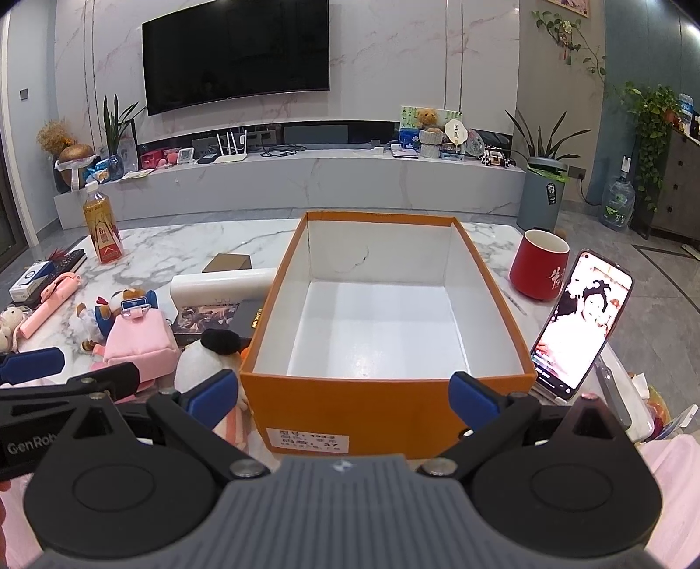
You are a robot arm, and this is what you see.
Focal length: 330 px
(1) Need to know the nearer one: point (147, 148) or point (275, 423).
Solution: Point (275, 423)
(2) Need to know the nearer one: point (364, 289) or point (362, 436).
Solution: Point (362, 436)
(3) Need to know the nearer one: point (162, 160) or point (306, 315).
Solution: Point (306, 315)
